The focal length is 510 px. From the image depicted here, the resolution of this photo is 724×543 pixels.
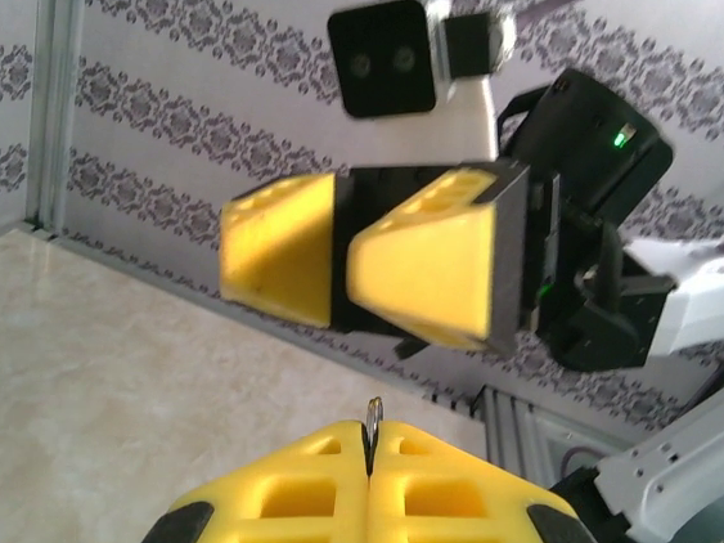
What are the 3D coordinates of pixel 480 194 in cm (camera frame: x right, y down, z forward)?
(3.2, -2.1, 13.8)

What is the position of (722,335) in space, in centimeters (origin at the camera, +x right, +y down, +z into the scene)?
(21.5, 3.8, 29.7)

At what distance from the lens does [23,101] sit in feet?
2.181

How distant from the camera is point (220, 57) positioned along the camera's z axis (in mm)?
643

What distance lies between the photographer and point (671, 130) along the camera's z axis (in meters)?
0.593

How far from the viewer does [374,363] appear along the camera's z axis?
78.7 cm

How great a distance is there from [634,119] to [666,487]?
31.8 cm

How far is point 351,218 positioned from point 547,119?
11.3 centimetres

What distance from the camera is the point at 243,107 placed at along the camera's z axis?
66.6 centimetres

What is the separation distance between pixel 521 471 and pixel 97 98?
2.487ft

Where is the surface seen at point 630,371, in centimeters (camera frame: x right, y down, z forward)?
(39.2, 14.5, 73.1)

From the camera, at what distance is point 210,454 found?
0.508 meters

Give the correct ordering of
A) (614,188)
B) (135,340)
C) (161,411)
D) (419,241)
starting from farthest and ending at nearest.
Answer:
(135,340) > (161,411) > (614,188) > (419,241)

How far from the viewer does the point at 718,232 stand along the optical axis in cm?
63.4

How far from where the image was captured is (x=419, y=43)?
7.14 inches

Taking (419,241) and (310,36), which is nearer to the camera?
(419,241)

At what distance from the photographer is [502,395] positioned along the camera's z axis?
2.536 ft

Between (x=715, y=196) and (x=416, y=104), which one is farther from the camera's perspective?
(x=715, y=196)

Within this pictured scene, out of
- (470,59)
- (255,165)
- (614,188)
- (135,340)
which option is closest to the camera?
(470,59)

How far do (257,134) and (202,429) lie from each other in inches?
14.97

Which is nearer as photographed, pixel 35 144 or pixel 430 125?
pixel 430 125

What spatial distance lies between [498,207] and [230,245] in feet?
0.240

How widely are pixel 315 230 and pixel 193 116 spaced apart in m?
0.582
